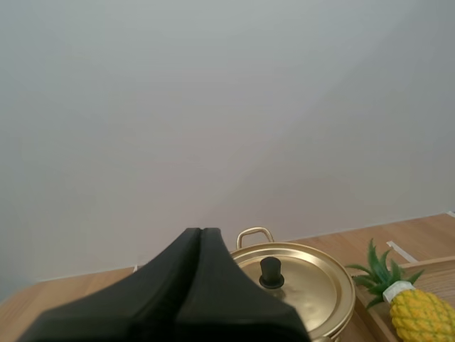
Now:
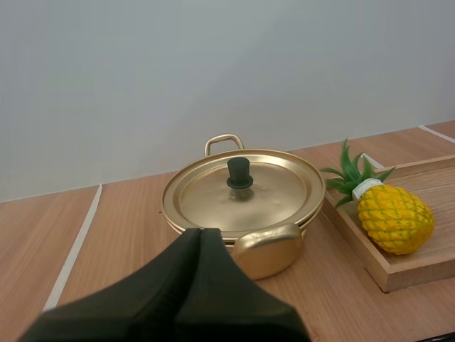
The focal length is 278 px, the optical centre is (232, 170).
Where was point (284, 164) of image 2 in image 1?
[314, 261]
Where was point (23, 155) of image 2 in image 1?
[71, 237]
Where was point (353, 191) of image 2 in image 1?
[384, 293]
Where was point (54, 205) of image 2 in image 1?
[92, 287]
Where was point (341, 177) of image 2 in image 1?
[370, 276]
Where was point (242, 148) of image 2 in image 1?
[271, 241]
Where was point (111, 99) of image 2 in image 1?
[154, 190]
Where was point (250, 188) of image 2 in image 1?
[282, 288]
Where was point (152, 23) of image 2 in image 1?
[194, 128]
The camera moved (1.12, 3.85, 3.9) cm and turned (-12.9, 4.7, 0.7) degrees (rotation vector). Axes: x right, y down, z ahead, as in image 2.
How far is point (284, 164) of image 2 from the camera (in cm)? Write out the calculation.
Same point in image 1: (314, 261)
Lens distortion: small
With the camera's turn undone = (314, 261) rotated by (12.9, -4.7, -0.7) degrees = (287, 193)
Shift in y = 193 − 164 = 29 px
Pixels from centre = 193 − 170 = 23 px
Depth = (focal length × move down − pixels from centre × move ahead) ÷ shift = (278 × 3.85 − 23 × 3.9) ÷ 29 = (1070.3 − 89.7) ÷ 29 = 980.6 ÷ 29 = 33.8 cm
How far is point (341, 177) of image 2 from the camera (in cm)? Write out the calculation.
Same point in image 1: (370, 276)
Lens distortion: small
With the camera's turn undone = (370, 276) rotated by (12.9, -4.7, -0.7) degrees = (337, 205)
Shift in y = 205 − 177 = 28 px
Pixels from centre = 205 − 170 = 35 px
Depth = (focal length × move down − pixels from centre × move ahead) ÷ shift = (278 × 3.85 − 35 × 3.9) ÷ 28 = (1070.3 − 136.5) ÷ 28 = 933.8 ÷ 28 = 33.4 cm
